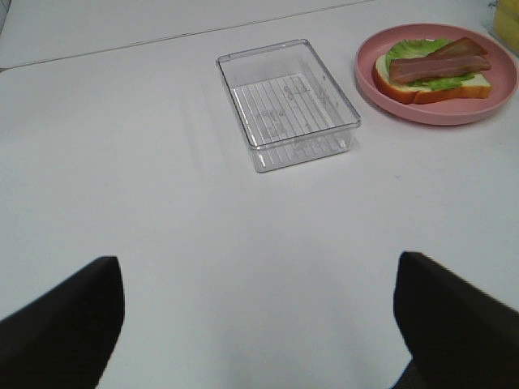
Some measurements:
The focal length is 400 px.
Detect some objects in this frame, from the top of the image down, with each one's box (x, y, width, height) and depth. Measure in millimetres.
yellow object: [493, 0, 26, 53]; 594 mm
pink plate: [355, 24, 164, 102]; 539 mm
sandwich: [372, 37, 119, 67]; 530 mm

